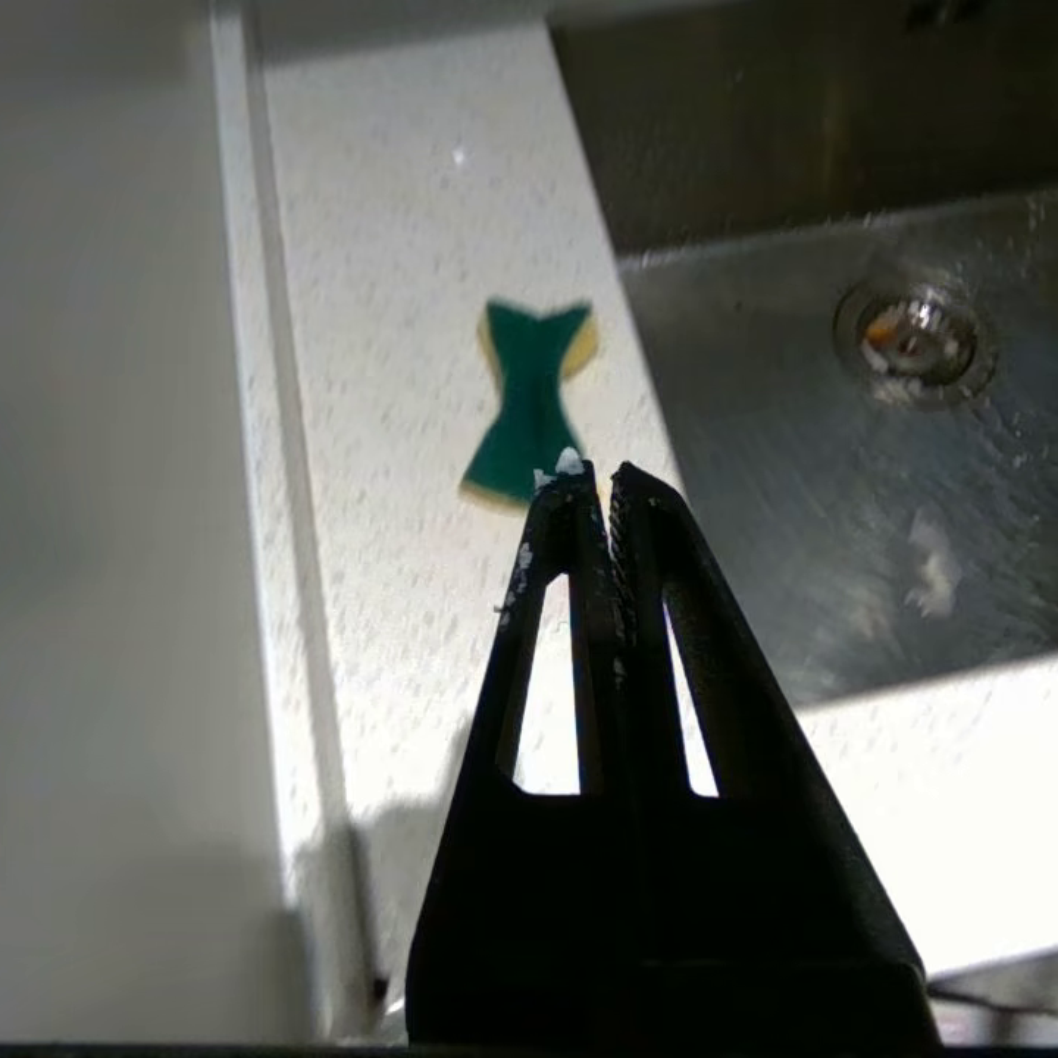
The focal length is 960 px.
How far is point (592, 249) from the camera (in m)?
0.446
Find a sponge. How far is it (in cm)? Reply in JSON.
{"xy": [538, 347], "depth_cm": 40.8}
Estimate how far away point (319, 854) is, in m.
0.314
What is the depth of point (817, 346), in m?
0.674
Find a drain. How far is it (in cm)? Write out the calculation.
Pixel: (910, 340)
Endpoints: (836, 342), (989, 346)
Size in pixels = sqrt((989 - 836)^2 + (346 - 342)^2) = 153 px
True size: about 10.6 cm
Distance from the camera = focal length * true size / size in pixels = 960 * 10.6 / 153 = 66.5 cm
